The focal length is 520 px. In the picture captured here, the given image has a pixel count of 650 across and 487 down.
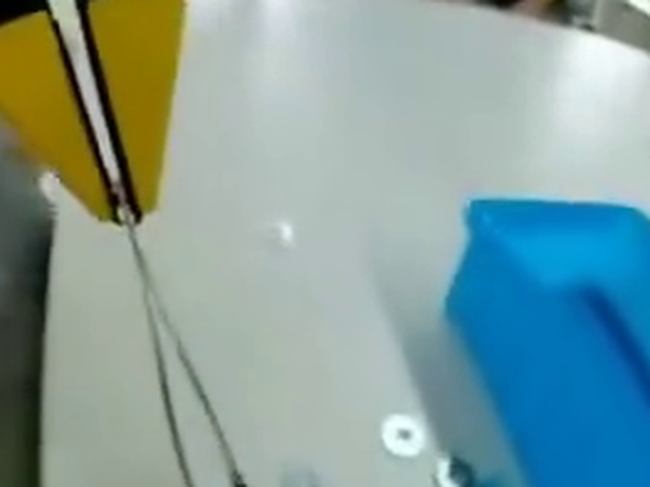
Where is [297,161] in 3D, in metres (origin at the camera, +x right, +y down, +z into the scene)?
(-0.016, -0.050, 0.318)

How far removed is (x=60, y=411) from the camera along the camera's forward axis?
0.537 feet

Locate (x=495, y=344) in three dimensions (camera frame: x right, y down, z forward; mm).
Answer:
(70, 39, 202)

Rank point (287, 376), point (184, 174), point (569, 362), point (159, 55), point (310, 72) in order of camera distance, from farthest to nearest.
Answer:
point (310, 72) → point (184, 174) → point (287, 376) → point (569, 362) → point (159, 55)

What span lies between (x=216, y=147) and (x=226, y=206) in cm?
6.2

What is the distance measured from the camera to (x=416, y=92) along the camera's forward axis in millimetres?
438

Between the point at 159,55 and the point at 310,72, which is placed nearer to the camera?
the point at 159,55

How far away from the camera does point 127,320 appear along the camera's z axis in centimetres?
20.3

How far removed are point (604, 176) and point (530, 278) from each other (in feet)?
0.909

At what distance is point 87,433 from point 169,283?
0.081 meters

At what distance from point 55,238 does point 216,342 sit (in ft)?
0.337

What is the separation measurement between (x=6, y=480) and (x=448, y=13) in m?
0.783

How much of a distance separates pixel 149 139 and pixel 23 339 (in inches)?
5.99

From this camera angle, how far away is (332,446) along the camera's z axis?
0.581 feet

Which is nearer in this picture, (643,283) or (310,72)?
(643,283)

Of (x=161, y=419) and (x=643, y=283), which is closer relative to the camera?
(x=161, y=419)

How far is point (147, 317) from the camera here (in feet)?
0.674

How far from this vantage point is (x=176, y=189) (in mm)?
278

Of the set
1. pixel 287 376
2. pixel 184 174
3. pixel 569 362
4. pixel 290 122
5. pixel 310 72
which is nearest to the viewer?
pixel 569 362

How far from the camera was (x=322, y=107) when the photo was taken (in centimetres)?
38.3

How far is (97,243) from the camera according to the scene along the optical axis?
0.767ft

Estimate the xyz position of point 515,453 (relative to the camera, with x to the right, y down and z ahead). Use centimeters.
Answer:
(7.8, 7.9, 18.5)

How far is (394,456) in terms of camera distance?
178 mm
